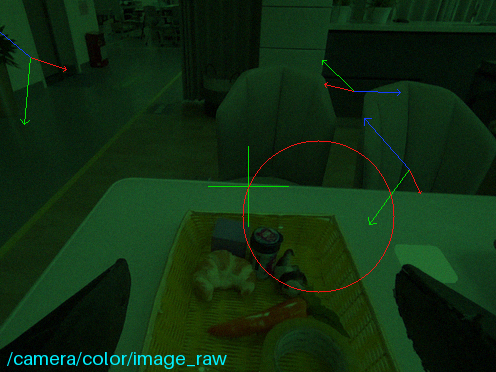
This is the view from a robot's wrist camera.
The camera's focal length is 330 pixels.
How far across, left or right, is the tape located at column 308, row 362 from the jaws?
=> 3.7 inches to the right
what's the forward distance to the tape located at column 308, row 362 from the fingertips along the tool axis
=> 7.5 inches
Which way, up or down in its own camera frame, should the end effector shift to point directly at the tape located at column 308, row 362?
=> down
